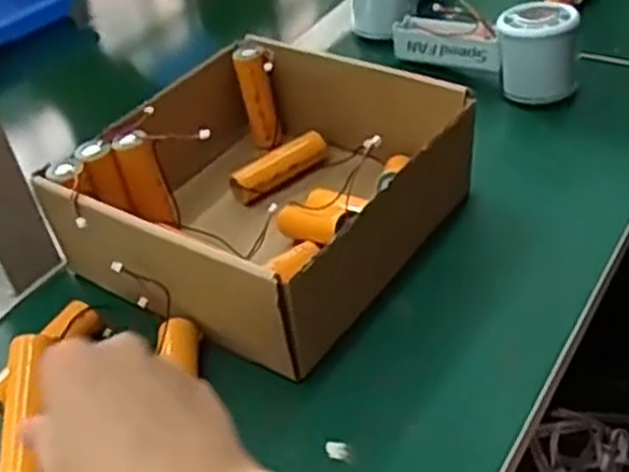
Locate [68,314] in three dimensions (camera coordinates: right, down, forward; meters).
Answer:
(-0.136, 0.043, 0.443)

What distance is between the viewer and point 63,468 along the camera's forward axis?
0.913 ft

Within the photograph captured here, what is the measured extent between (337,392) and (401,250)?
10.1 cm

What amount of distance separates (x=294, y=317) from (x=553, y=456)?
37.00 inches

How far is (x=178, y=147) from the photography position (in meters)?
0.537

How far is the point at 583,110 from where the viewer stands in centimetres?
58.9

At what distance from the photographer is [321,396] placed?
0.406 meters

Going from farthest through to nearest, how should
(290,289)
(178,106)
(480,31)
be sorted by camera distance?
(480,31)
(178,106)
(290,289)

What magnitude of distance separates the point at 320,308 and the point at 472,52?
11.64 inches

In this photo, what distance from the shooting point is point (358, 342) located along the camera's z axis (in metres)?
0.431

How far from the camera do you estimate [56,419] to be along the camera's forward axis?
286 mm

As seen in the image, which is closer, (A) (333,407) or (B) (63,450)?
(B) (63,450)

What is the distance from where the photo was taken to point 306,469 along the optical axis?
1.233 feet

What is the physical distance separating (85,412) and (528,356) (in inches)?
8.85

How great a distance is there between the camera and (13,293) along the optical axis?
0.486 meters

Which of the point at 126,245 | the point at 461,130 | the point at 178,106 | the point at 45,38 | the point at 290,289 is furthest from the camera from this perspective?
the point at 45,38

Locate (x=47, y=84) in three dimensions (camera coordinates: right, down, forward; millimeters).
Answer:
(-284, -161, 854)

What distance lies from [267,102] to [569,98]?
0.228 metres

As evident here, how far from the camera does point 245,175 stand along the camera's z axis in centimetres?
52.2

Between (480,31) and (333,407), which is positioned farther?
(480,31)

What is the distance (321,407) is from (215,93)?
0.252 m

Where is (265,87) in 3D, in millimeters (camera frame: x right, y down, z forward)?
(-34, -104, 557)
